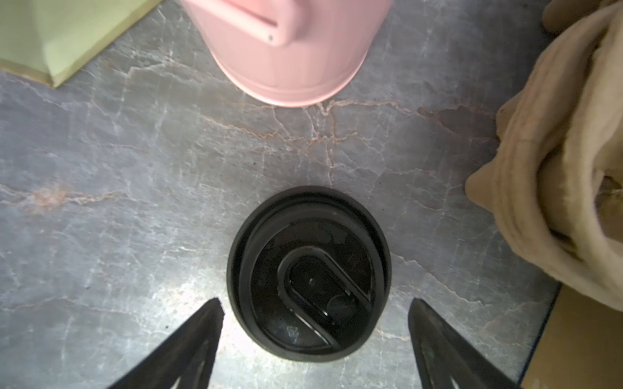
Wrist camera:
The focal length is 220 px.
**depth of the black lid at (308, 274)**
~11 centimeters

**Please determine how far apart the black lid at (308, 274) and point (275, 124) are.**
~8 centimeters

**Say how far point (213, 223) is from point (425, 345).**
~11 centimeters

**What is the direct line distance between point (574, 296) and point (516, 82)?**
~13 centimeters

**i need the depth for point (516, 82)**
~13 centimeters

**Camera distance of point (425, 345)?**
~8 centimeters

